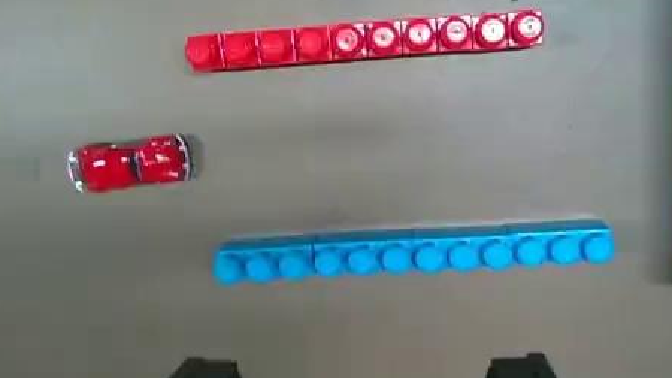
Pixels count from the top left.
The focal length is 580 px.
What is the length of the toy car at its widest or tallest, whichever is longer, in centimeters? 12.0
Measured side to side, is the toy car larger than 2 cm? Reply YES or NO. YES
Estimate depth: the toy car. In centimeters, please. 53.3
